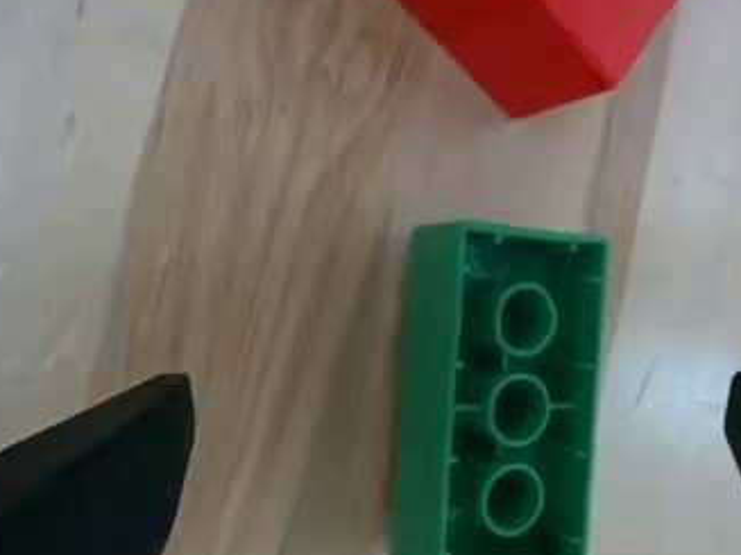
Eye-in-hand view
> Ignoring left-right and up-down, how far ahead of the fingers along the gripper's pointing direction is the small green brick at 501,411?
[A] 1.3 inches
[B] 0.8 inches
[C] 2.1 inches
[B] 0.8 inches
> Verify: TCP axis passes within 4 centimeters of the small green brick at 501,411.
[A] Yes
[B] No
[A] Yes
